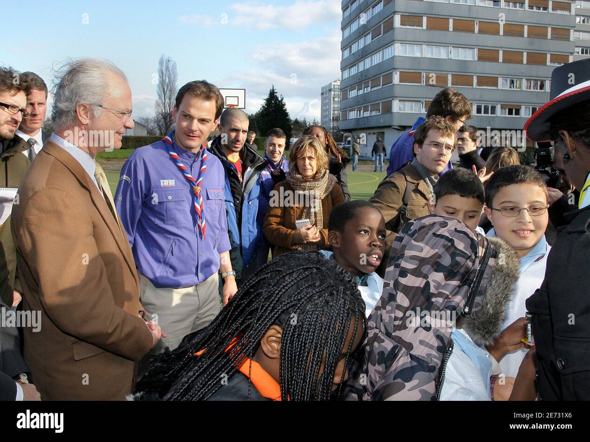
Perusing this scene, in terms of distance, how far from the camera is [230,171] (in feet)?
15.9

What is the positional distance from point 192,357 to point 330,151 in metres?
4.56

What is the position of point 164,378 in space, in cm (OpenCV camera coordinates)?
(-49, 59, 157)

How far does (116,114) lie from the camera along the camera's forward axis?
2209 millimetres

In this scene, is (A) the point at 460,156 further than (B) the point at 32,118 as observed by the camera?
Yes

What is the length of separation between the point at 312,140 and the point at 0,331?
319 centimetres

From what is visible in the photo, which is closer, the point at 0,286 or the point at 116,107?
the point at 116,107

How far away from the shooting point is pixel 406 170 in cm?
369

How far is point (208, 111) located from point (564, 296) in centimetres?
260

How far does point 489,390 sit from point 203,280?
7.15 ft

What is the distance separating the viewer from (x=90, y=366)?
2.02 m

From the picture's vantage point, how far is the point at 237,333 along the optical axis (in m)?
1.55

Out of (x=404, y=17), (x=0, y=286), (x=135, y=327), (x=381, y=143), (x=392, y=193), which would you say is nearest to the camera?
(x=135, y=327)

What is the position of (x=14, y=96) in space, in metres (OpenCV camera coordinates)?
(-2.01, -0.89, 3.01)

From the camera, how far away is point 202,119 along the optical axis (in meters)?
3.17

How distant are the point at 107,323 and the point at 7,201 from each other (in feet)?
6.10

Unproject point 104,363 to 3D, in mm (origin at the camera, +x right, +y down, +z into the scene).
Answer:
(-934, 699, 2071)

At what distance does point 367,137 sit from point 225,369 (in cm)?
6159

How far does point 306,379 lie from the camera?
4.83 ft

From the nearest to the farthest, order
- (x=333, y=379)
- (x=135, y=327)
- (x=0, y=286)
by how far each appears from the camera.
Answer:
(x=333, y=379)
(x=135, y=327)
(x=0, y=286)

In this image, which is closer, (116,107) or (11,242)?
(116,107)

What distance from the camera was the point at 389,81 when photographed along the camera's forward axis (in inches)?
2094
